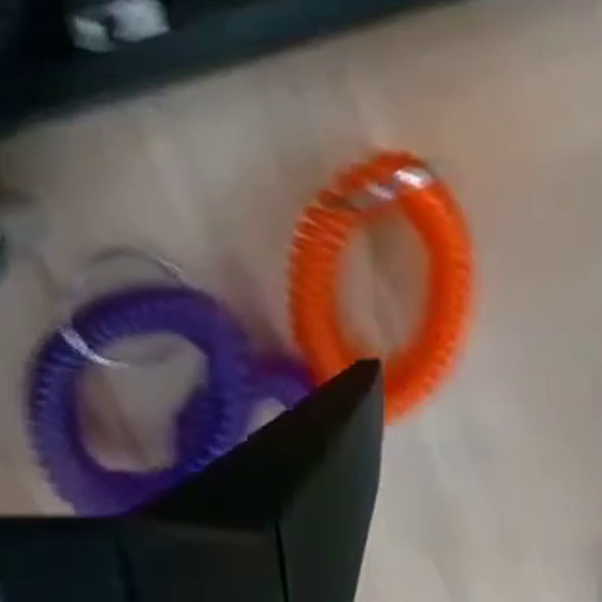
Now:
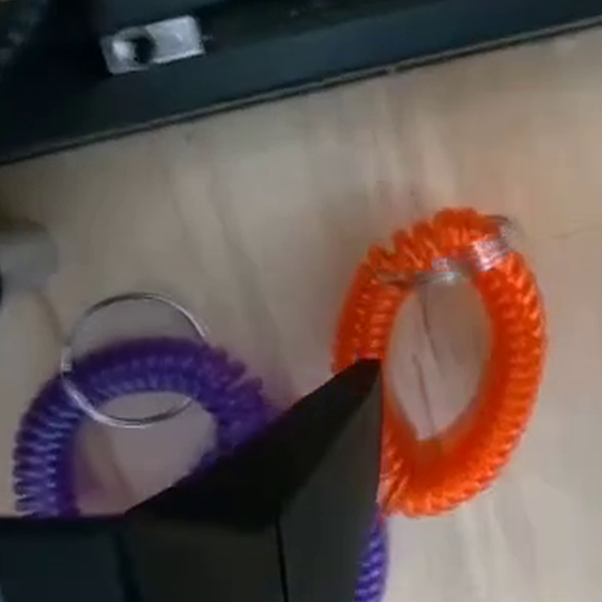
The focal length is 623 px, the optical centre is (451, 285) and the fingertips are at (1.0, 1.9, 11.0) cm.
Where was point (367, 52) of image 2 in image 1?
[307, 21]
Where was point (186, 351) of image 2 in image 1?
[174, 298]
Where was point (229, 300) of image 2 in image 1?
[200, 245]
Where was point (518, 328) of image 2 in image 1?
[453, 260]
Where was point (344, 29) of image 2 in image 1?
[290, 0]
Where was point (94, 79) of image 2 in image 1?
[76, 59]
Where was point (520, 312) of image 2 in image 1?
[454, 245]
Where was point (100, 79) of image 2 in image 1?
[82, 59]
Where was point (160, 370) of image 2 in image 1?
[151, 316]
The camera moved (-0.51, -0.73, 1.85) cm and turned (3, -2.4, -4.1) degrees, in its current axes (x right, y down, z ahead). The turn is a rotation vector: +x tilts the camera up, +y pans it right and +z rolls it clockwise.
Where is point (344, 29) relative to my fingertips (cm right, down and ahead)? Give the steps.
Same point in image 1: (290, 0)
Lens distortion: small, but the shift is too small to rely on once the turn is undone
Depth by eye ≈ 9.2 cm
Right of the camera = (x − centre x) × depth ÷ focal length = (344 − 451) × 9.2 ÷ 623 = -1.6 cm
Down from the camera = (y − centre y) × depth ÷ focal length = (29 − 285) × 9.2 ÷ 623 = -3.8 cm
Offset = (right, down, depth) − fingertips = (-1.6, -3.8, 9.2) − (1.0, 1.9, 11.0) = (-2.6, -5.7, -1.8) cm
Would closing now pinch that exact spot? no
